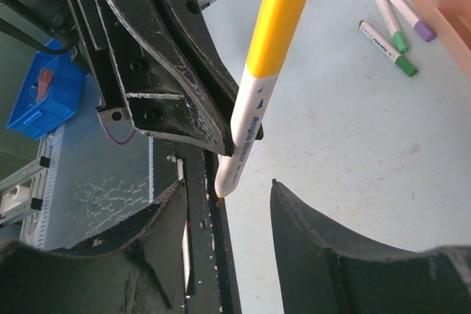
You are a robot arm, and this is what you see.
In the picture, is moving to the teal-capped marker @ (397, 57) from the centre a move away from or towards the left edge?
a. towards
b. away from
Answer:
b
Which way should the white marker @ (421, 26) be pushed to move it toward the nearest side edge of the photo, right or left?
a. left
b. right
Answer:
b
